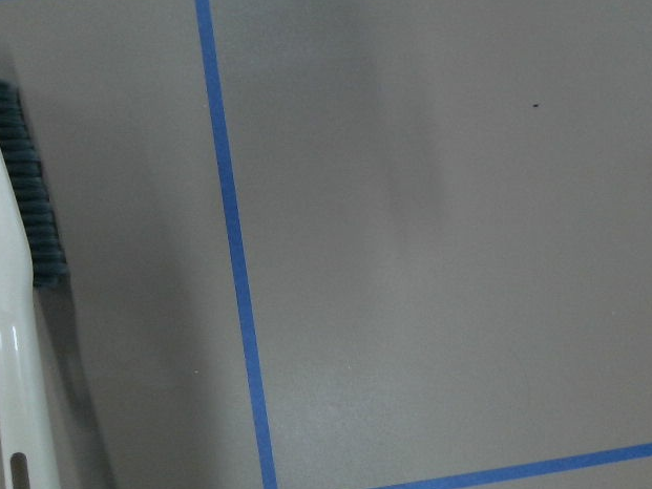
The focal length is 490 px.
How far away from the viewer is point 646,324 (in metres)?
0.360

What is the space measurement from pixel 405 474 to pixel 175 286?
0.711 ft

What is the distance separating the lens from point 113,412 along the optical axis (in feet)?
1.148

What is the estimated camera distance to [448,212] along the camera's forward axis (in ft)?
1.160

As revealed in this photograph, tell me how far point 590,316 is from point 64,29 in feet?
1.420

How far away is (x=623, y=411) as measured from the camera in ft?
1.185

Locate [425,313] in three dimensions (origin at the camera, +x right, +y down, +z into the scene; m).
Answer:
(0.073, 0.050, 0.355)

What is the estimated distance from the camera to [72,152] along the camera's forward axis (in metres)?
0.344

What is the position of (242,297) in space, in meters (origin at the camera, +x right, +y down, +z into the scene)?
(-0.061, 0.038, 0.351)

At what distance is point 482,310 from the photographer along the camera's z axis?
1.169 ft

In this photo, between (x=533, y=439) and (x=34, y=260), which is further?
(x=533, y=439)

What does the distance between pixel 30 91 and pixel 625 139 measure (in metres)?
0.431

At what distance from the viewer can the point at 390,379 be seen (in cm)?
35.5

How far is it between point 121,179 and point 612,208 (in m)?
0.358

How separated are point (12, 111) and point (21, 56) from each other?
0.042m

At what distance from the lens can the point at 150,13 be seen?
34.3 cm

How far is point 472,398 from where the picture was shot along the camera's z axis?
358mm

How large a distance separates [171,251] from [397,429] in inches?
8.23

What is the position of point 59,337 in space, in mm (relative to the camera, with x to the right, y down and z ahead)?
(-190, 66, 347)
